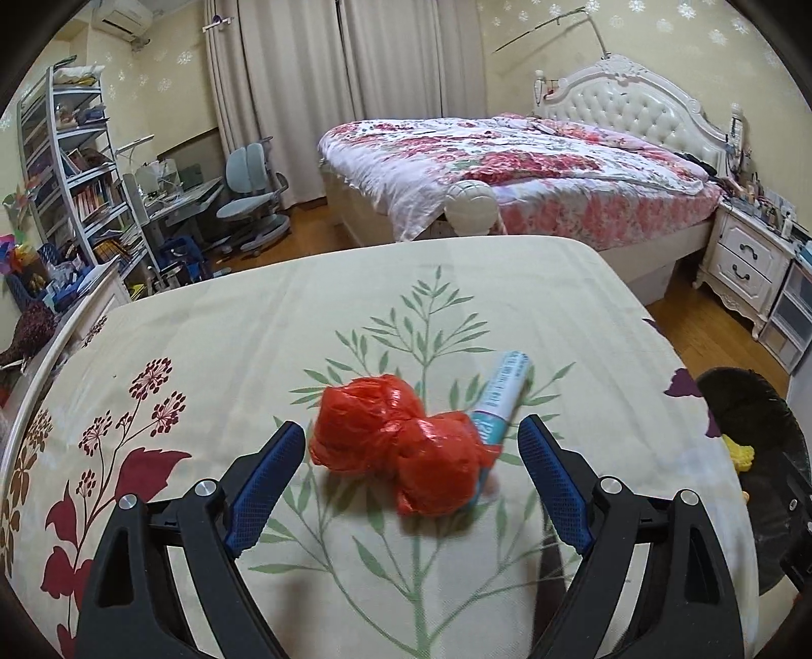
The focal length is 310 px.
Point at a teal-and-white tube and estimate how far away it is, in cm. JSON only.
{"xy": [500, 396], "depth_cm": 15.4}
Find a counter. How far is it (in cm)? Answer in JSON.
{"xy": [229, 330], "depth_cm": 24.7}
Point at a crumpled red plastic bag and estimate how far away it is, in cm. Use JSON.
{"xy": [390, 446], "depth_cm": 12.0}
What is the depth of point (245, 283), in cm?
30.8
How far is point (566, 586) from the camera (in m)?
0.088
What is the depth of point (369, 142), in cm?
106.8
